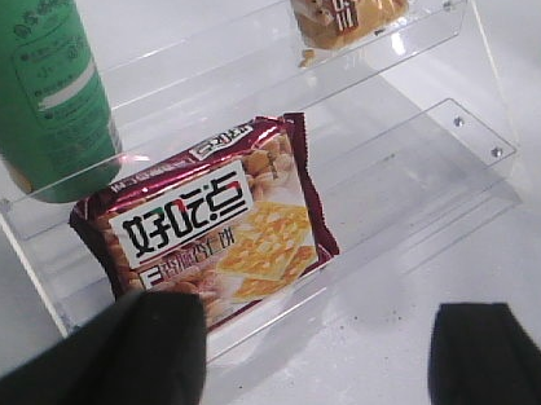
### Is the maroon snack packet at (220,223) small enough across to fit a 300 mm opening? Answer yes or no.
Yes.

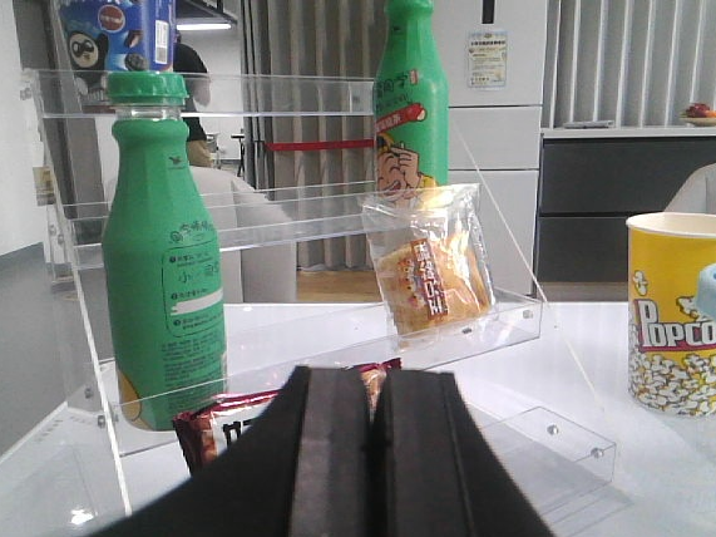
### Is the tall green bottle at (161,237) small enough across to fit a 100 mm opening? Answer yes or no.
Yes.

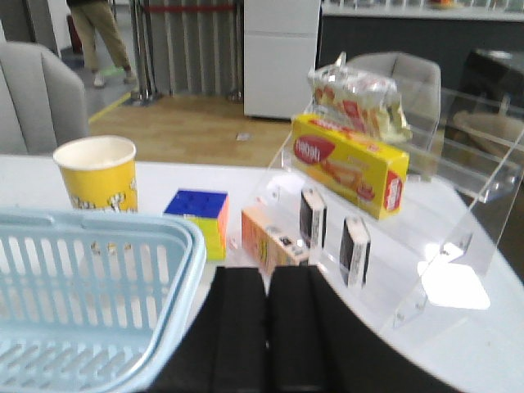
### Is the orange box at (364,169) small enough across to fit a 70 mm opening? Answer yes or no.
No.

